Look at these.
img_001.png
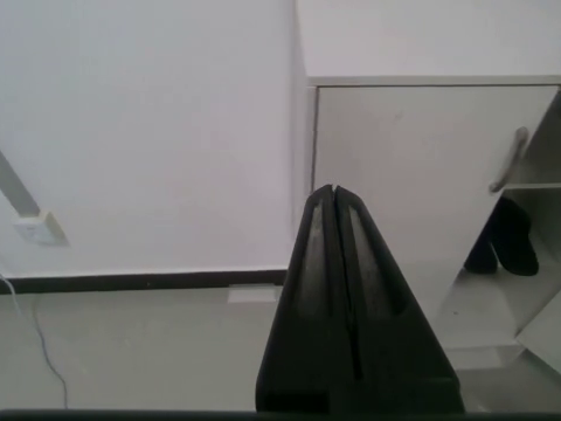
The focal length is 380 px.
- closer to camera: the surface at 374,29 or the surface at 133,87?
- the surface at 374,29
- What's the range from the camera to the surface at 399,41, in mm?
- ~406 mm
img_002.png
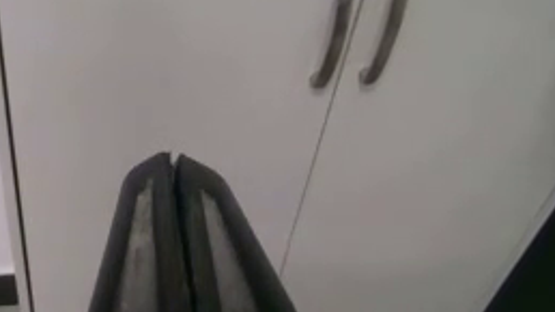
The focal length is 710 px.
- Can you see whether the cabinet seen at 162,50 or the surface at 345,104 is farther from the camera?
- the surface at 345,104
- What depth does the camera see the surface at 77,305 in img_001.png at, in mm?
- ~1149 mm
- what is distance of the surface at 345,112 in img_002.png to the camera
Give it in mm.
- ~629 mm
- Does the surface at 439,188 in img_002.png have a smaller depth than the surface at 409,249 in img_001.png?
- no
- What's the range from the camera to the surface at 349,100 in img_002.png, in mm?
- ~620 mm
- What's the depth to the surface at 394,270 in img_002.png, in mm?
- ~826 mm
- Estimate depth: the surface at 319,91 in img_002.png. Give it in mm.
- ~604 mm
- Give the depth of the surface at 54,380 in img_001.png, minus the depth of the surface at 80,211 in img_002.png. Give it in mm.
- 412 mm
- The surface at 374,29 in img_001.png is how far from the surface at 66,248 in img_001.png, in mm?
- ~957 mm
